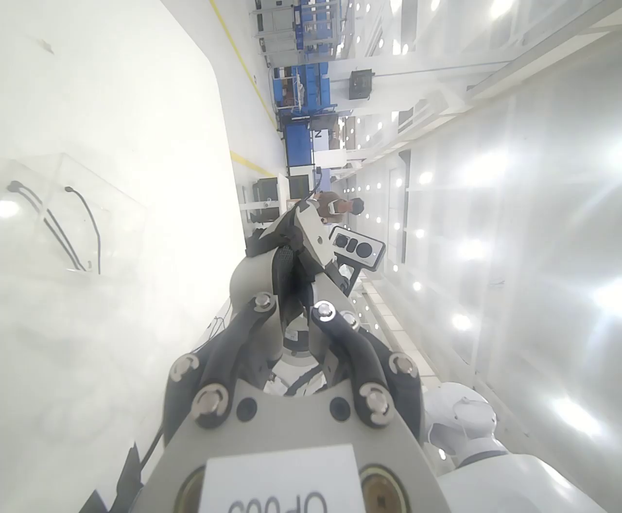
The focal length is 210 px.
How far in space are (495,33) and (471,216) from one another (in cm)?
304.0

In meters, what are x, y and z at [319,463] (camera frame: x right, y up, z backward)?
(0.005, -0.048, -0.050)

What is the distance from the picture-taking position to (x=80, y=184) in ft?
0.740

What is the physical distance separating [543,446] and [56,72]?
5.622 metres

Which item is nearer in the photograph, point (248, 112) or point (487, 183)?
point (248, 112)

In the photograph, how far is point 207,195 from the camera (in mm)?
502

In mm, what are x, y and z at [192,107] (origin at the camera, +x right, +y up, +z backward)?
(-228, 316, -465)

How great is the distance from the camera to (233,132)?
2.768 meters

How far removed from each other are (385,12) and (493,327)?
6630mm

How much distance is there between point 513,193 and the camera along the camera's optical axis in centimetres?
351.4

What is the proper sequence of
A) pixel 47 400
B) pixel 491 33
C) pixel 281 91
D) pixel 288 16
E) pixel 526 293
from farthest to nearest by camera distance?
pixel 281 91, pixel 288 16, pixel 491 33, pixel 526 293, pixel 47 400

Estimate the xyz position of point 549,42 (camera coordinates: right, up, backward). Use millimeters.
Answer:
(3447, 2921, -2983)

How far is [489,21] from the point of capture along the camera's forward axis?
361.3cm

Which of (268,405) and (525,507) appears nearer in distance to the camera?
(268,405)

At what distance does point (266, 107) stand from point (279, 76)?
3.397 feet

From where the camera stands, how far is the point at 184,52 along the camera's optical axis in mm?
451

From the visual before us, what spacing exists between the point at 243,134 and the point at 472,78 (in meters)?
4.405

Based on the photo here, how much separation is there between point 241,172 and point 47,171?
296.7 centimetres

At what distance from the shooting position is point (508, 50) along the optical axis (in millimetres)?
3585

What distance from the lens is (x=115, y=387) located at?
0.808 ft

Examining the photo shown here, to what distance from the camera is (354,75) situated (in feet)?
15.123

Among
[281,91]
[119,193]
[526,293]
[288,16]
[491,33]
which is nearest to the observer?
[119,193]

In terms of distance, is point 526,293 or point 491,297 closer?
point 526,293
